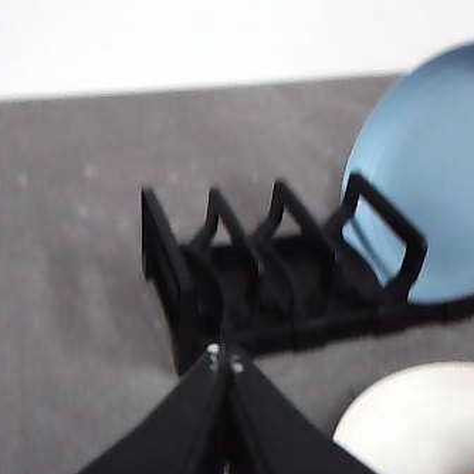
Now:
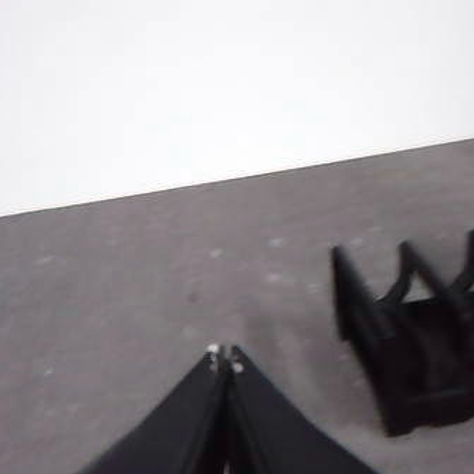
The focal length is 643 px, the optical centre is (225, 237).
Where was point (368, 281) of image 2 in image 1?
[174, 225]
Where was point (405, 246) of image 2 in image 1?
[213, 192]
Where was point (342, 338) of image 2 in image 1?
[146, 279]
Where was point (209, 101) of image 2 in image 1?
[25, 8]
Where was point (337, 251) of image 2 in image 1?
[146, 194]
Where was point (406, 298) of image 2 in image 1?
[212, 242]
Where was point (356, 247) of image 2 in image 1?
[171, 185]
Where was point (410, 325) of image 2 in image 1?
[213, 268]
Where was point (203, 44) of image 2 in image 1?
out of view
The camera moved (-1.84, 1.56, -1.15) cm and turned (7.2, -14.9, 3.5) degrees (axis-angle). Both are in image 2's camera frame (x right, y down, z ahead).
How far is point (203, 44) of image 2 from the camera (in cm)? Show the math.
Match in image 1: out of view, so can't triangulate
Depth ≈ 75.9 cm
